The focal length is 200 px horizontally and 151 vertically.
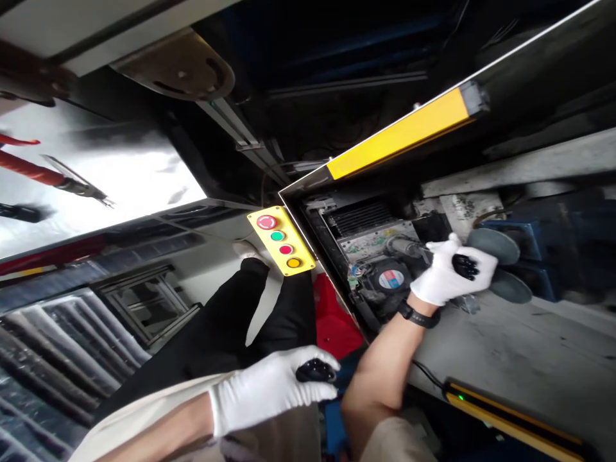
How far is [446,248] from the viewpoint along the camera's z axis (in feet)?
0.866

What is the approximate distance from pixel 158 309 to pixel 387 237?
1.565 m

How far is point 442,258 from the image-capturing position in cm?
26.3

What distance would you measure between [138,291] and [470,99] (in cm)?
183.8

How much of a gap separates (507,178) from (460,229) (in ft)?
0.721

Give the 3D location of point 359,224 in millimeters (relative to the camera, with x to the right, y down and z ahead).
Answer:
(138, -24, 520)

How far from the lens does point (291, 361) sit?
0.264 metres

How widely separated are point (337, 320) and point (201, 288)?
0.894 meters

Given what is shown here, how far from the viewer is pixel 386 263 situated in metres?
0.391

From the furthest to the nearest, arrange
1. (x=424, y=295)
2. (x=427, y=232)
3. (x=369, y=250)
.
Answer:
(x=427, y=232) → (x=369, y=250) → (x=424, y=295)

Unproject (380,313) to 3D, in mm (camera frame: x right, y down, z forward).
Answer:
(227, 338, 594)

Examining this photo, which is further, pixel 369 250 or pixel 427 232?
pixel 427 232

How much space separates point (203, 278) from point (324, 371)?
48.34 inches

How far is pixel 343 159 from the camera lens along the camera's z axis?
0.811ft

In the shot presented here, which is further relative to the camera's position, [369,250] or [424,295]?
[369,250]

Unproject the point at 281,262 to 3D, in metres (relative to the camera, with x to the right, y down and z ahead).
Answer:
(-0.052, 0.085, 0.428)

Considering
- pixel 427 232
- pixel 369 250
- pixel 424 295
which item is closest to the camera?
pixel 424 295

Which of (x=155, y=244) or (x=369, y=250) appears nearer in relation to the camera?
(x=369, y=250)

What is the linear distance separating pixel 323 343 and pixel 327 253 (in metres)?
0.658

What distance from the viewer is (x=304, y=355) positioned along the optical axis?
0.273 m

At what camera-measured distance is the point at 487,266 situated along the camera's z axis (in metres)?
0.238

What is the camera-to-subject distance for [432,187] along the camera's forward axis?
51.1 centimetres

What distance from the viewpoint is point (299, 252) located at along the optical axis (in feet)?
1.396
